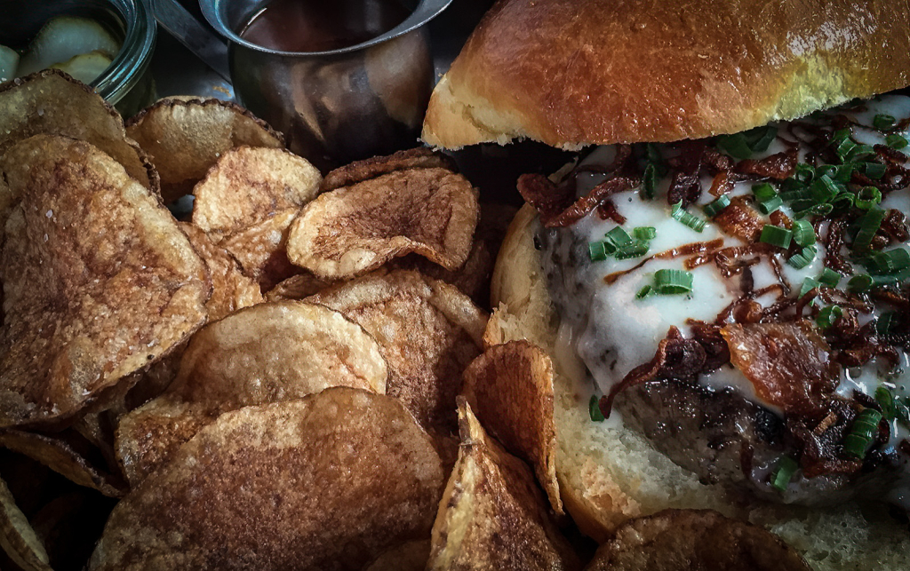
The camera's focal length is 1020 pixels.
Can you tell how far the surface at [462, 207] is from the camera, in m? 0.250
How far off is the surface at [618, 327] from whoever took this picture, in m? 0.212
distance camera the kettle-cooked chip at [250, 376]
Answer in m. 0.220
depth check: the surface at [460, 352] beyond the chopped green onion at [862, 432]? Yes
